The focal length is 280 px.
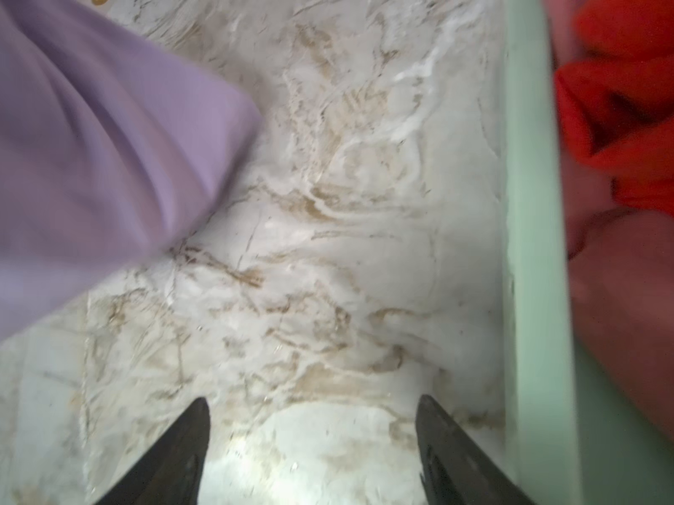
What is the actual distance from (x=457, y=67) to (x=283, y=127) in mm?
126

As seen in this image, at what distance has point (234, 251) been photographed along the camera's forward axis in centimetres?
20.2

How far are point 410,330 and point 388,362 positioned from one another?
0.066 feet

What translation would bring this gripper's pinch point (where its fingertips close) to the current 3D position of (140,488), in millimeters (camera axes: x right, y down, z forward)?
(-33, -3, -37)

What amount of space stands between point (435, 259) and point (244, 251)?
12.7cm

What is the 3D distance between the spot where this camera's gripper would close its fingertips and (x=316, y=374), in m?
0.072

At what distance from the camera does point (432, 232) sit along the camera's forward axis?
16.8 centimetres

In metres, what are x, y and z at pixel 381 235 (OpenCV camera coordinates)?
(0.026, -0.010, 0.176)

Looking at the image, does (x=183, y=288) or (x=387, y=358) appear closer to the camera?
(x=387, y=358)

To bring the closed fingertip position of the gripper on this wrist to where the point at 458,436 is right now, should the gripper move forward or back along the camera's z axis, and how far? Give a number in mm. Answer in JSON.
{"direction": "back", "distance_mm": 17}

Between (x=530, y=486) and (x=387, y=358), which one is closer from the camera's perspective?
(x=530, y=486)

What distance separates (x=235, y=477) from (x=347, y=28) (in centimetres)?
30.6

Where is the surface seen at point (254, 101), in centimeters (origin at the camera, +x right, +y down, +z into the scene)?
(-7.1, -12.2, 23.7)

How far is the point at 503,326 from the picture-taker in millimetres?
147

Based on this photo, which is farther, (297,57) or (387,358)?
(297,57)

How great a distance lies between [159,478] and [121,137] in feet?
0.514

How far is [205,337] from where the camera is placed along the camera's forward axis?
19.1 cm

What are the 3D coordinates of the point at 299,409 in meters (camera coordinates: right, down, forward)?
(-0.022, 0.084, 0.162)

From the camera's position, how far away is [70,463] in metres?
0.194

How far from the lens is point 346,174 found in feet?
0.635

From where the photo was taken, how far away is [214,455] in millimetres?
168

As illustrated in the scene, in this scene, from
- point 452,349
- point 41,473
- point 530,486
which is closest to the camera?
point 530,486

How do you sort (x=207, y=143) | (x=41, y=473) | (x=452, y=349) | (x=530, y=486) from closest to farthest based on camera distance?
(x=530, y=486) < (x=452, y=349) < (x=207, y=143) < (x=41, y=473)

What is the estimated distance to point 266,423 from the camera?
6.47 inches

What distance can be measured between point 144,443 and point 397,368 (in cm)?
17.6

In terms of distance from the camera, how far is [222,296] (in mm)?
195

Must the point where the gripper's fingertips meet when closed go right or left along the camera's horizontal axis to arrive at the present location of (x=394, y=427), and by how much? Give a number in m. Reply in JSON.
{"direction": "right", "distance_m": 0.038}
